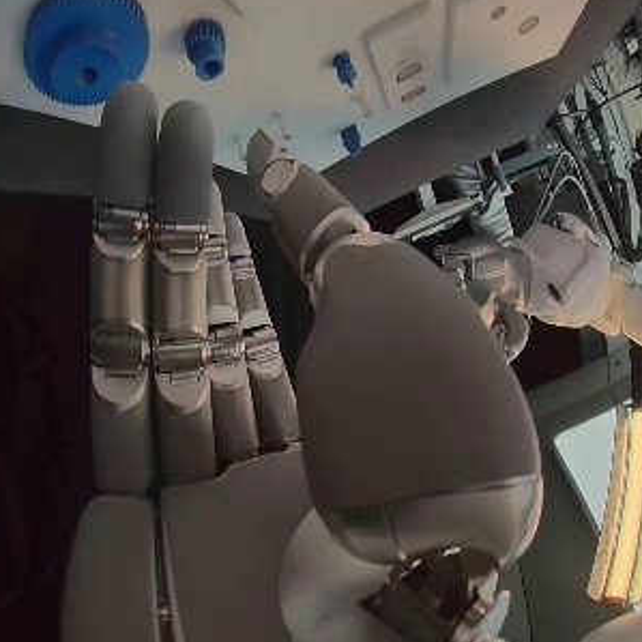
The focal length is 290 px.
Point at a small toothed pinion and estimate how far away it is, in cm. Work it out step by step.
Position in the image: (202, 44)
Edges: (206, 20), (206, 78)
Apparent size = 78 - 20 = 58 px
True size ≈ 2.6 cm
Depth = focal length * true size / apparent size = 290 * 2.6 / 58 = 13.0 cm
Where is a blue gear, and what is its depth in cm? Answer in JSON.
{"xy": [84, 39], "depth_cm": 7.9}
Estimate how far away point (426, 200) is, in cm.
152.7
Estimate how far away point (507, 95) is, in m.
0.312
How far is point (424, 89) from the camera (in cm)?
23.9
